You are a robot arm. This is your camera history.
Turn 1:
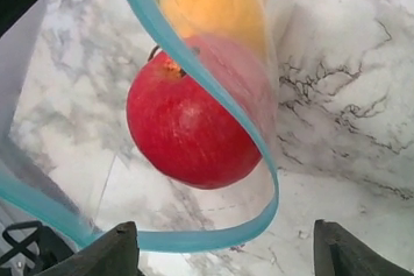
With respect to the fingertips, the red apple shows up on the left side of the frame.
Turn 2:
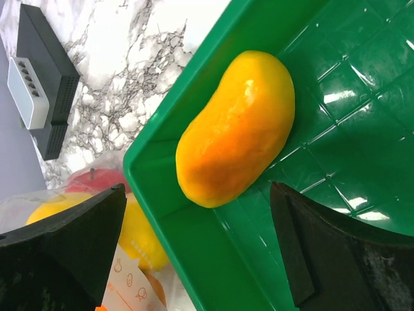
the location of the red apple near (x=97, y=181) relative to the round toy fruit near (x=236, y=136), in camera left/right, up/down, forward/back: 0.147 meters left, 0.040 meters down and 0.149 meters forward
